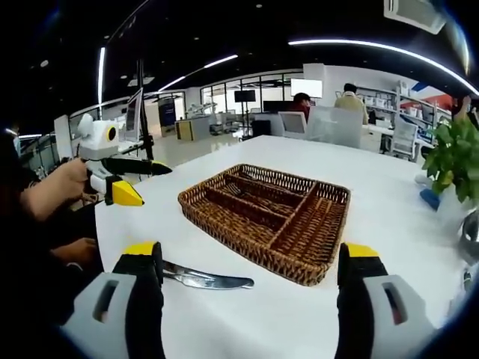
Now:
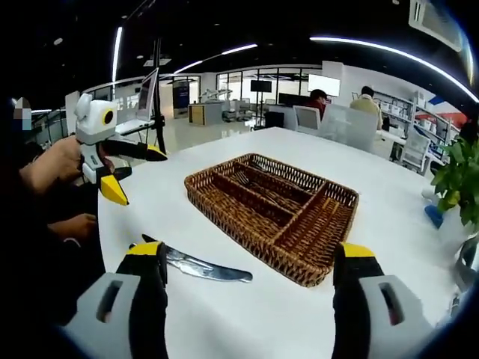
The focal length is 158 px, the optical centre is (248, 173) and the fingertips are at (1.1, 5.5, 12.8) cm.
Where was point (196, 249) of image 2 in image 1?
[196, 262]
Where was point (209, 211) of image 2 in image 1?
[204, 224]
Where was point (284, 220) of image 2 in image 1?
[278, 224]
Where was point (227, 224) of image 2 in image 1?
[223, 234]
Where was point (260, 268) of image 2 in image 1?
[259, 274]
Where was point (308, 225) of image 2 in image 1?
[303, 227]
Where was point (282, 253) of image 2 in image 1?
[279, 256]
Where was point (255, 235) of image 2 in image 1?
[251, 242]
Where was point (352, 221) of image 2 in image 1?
[345, 217]
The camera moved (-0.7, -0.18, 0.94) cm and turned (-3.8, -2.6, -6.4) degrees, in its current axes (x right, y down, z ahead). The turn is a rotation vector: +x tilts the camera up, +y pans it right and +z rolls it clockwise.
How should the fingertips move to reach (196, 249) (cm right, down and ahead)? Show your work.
Same point in image 1: (196, 262)
Lens distortion: too large to triangulate
Depth ≈ 24.0 cm
Right of the camera ≈ -8.9 cm
Down from the camera ≈ 13.1 cm
From the fingertips = (right, down, depth) - fingertips = (-8.9, 13.1, 24.0) - (1.1, 5.5, 12.8) = (-10.0, 7.6, 11.2) cm
Between the fingers? no
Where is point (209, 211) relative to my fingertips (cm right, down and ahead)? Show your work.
Same point in image 1: (204, 224)
Lens distortion: small
With the camera's turn undone = (204, 224) rotated by (3.8, 2.6, 6.4) degrees = (208, 208)
Parallax in y = 208 - 211 = -3 px, too small to triangulate
Depth ≈ 30.2 cm
Right of the camera ≈ -7.8 cm
Down from the camera ≈ 7.5 cm
From the fingertips = (right, down, depth) - fingertips = (-7.8, 7.5, 30.2) - (1.1, 5.5, 12.8) = (-8.9, 2.0, 17.4) cm
Between the fingers? no
